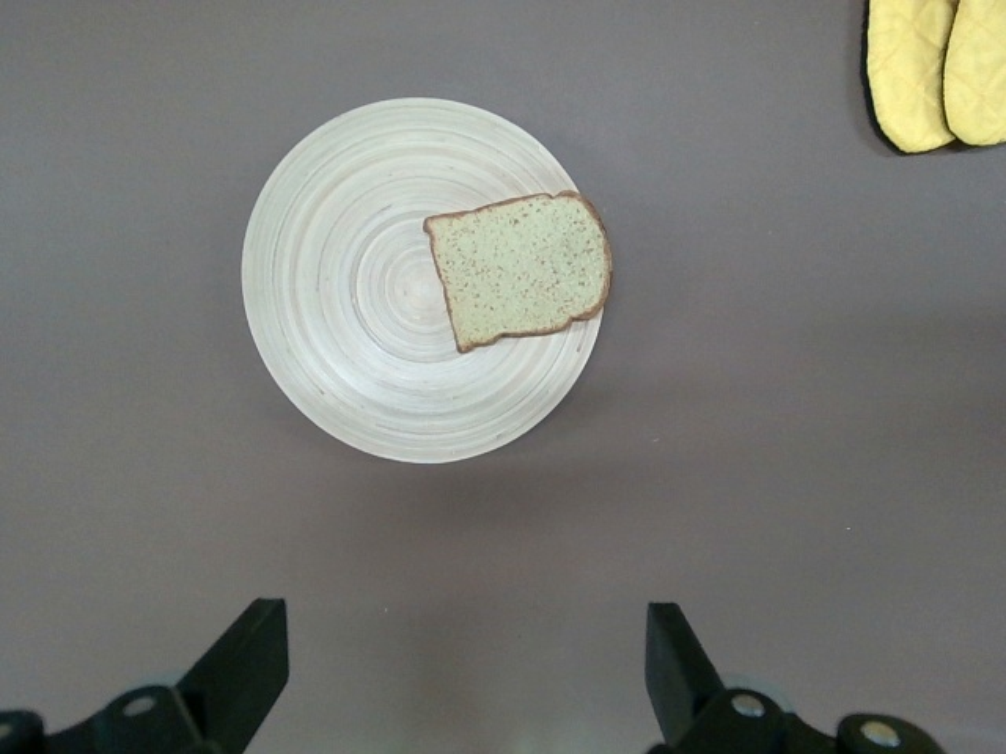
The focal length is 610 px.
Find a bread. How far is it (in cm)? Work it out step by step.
Pixel: (522, 263)
Endpoints: (444, 285), (608, 248)
Span in pixels = sqrt((608 - 444)^2 + (285 - 248)^2) = 168 px
Actual span ≈ 13.9 cm
Depth = focal length * actual span / span in pixels = 610 * 13.9 / 168 = 50.5 cm
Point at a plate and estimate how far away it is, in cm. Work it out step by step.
Pixel: (340, 283)
Endpoints: (382, 103), (451, 459)
Span in pixels = sqrt((451 - 382)^2 + (459 - 103)^2) = 363 px
Actual span ≈ 30.2 cm
Depth = focal length * actual span / span in pixels = 610 * 30.2 / 363 = 50.7 cm
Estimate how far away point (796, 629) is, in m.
0.60
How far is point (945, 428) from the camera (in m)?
0.56
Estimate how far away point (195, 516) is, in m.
0.58
